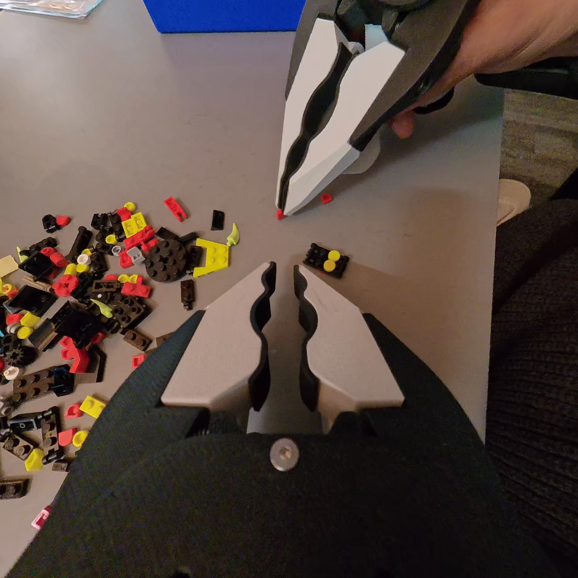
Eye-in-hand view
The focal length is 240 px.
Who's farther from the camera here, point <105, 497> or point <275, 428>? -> point <275, 428>
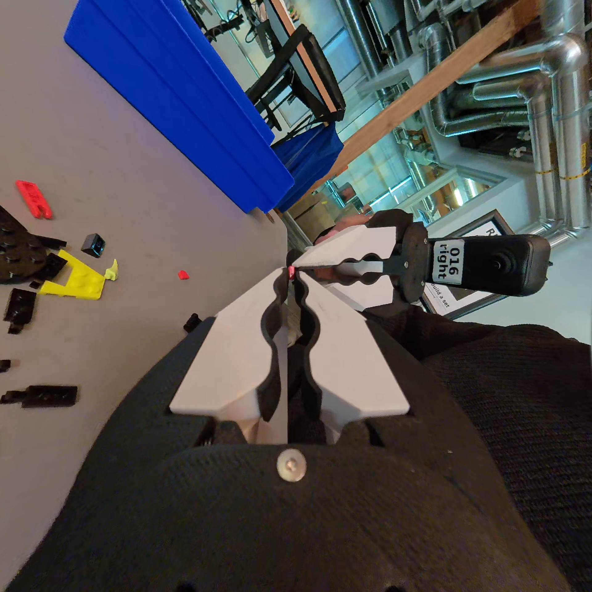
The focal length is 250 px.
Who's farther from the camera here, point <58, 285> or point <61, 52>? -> point <61, 52>
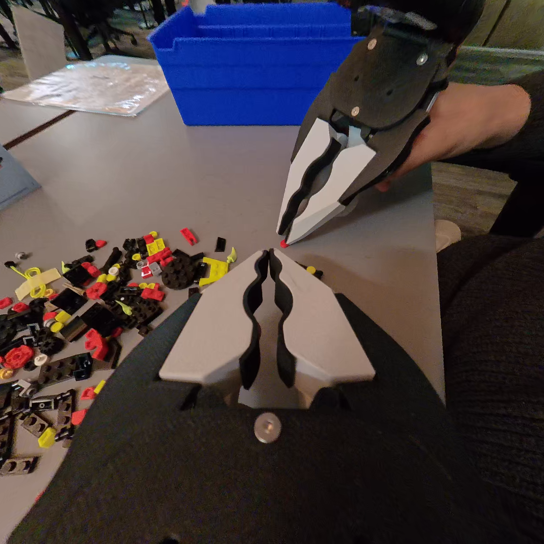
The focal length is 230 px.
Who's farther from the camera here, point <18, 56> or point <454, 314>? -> point <18, 56>
